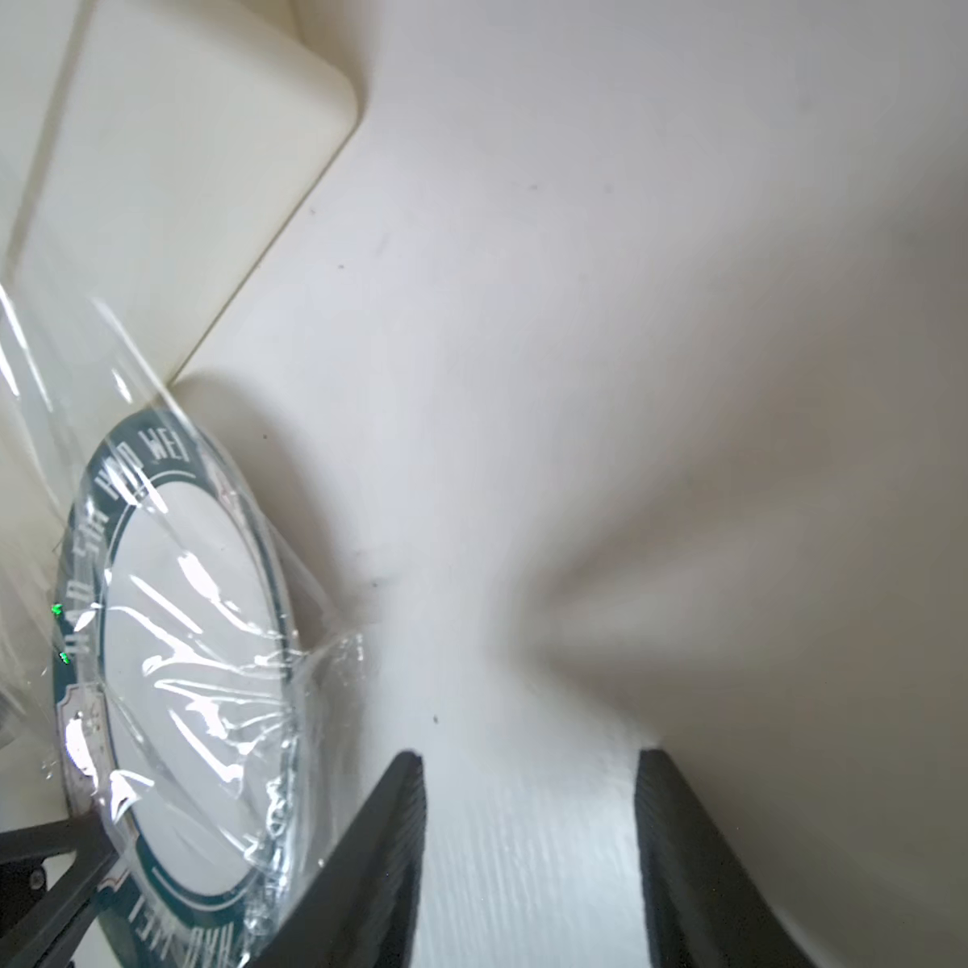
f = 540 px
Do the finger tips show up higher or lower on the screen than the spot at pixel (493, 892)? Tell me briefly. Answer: In the picture, the finger tips appear higher than the spot at pixel (493, 892).
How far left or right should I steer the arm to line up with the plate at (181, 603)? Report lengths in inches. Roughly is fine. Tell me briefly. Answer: 5 in left, approximately.
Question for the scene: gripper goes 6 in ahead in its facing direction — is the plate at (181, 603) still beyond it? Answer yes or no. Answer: no
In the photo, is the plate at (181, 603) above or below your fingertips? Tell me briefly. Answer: In the photo, the plate at (181, 603) is above the fingertips.
